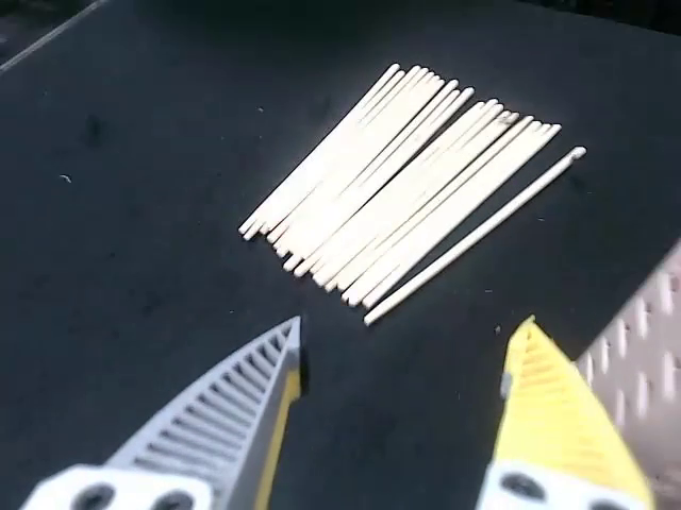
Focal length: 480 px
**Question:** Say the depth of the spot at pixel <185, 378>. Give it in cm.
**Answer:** 26.6

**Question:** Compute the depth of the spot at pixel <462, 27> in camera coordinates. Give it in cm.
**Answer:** 43.4

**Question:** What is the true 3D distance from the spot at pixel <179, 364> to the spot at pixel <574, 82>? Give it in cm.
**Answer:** 35.9

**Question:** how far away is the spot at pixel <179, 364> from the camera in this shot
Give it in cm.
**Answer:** 27.1

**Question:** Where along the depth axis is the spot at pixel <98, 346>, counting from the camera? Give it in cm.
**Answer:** 27.8

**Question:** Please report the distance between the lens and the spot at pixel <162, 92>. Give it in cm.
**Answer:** 40.6

